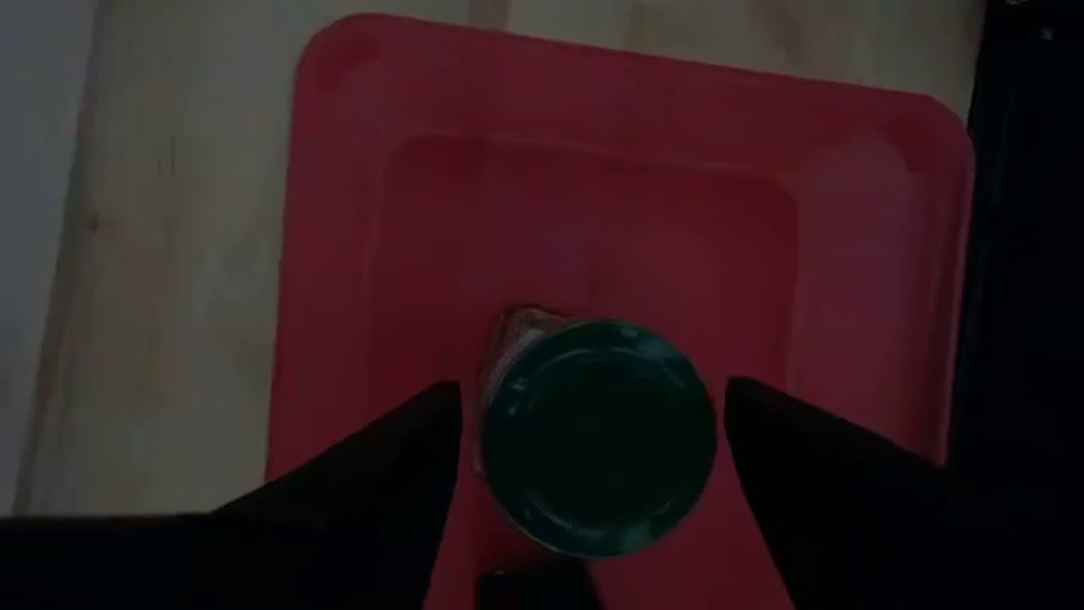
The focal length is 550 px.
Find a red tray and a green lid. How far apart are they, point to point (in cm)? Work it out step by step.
Red tray: pixel (720, 204), depth: about 22.0 cm
Green lid: pixel (600, 414), depth: about 9.8 cm
Offset across the image: about 8.6 cm
Depth offset = 22.0 - 9.8 = 12.2 cm
Straight-line distance = sqrt(offset across the image^2 + depth offset^2) = sqrt(8.6^2 + 12.2^2) = 14.9 cm
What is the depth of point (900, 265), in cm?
22.4
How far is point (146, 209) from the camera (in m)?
0.195
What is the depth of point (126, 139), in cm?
19.4
